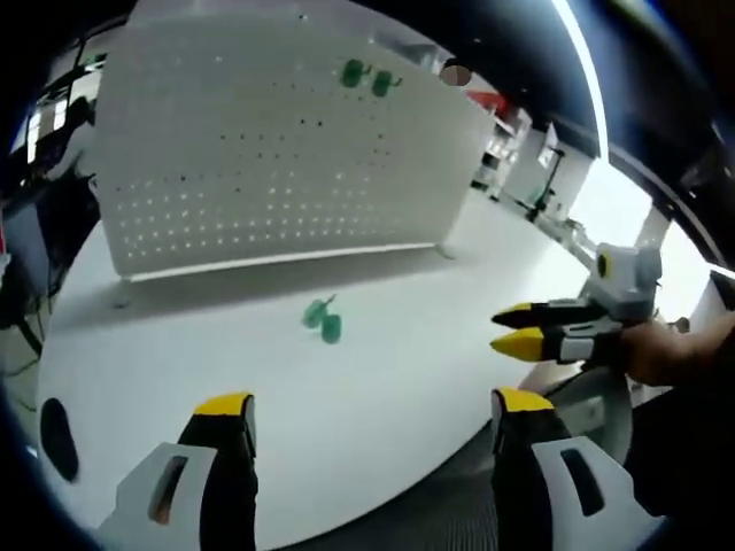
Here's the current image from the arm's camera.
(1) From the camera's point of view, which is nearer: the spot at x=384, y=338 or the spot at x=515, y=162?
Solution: the spot at x=384, y=338
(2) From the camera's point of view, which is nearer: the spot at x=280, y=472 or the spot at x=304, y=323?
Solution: the spot at x=280, y=472
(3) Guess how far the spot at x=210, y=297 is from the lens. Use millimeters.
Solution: 292 millimeters
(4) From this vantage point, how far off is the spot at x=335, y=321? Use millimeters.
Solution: 320 millimeters
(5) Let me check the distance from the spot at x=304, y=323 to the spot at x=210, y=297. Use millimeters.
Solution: 144 millimeters
